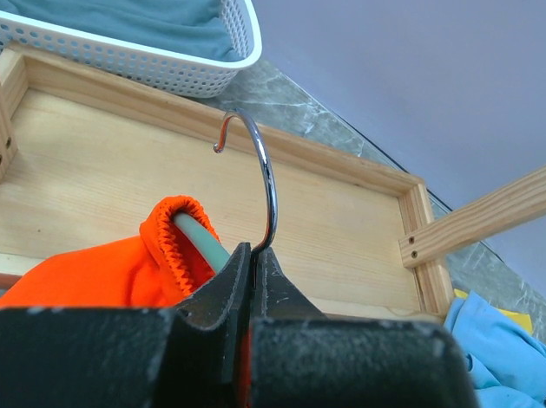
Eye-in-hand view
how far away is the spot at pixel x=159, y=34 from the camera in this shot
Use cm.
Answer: Approx. 45.7 cm.
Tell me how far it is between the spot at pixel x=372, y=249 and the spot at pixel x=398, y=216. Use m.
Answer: Approx. 0.096 m.
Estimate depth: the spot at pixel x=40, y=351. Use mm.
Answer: Approx. 31 mm.
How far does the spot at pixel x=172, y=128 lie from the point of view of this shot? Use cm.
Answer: Approx. 42.5 cm.
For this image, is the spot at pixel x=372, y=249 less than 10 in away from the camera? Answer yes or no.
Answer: No.
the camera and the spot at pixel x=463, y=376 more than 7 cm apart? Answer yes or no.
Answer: No.
